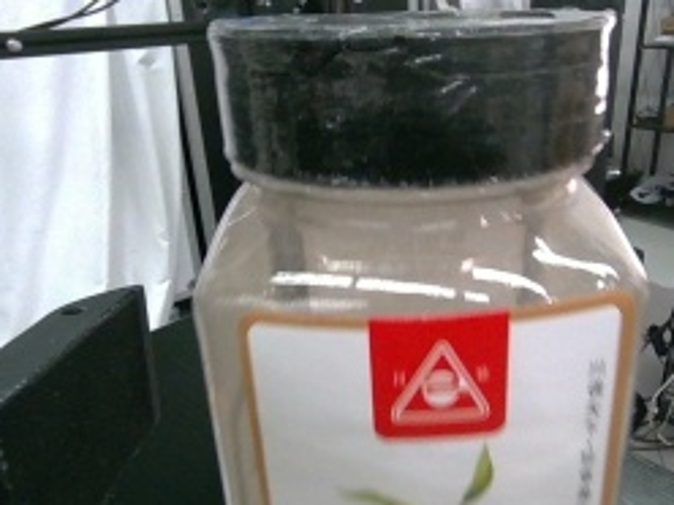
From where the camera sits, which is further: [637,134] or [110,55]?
[637,134]

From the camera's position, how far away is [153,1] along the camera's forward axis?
180.4 centimetres

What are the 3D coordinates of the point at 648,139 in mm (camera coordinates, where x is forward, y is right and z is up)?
(2887, 1580, 574)

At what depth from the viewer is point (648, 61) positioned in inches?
109.01

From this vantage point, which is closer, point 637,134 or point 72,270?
point 72,270

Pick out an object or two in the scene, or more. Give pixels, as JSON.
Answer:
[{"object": "jar", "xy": [422, 354]}]

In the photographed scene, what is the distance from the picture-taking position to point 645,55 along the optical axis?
2752 millimetres

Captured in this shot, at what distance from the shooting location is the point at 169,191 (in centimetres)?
184.7

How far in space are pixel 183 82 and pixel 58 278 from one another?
690mm

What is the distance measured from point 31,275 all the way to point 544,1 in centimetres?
194.9

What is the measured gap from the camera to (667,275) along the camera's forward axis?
228.3 centimetres

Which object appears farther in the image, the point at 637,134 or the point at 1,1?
the point at 637,134

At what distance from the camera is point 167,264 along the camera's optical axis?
1876 millimetres

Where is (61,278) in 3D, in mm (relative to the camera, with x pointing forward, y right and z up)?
(1761, -787, -76)

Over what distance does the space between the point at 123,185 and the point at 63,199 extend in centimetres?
16.6

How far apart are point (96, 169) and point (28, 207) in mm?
204

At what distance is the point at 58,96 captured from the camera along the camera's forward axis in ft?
5.526

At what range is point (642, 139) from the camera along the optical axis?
2.896m
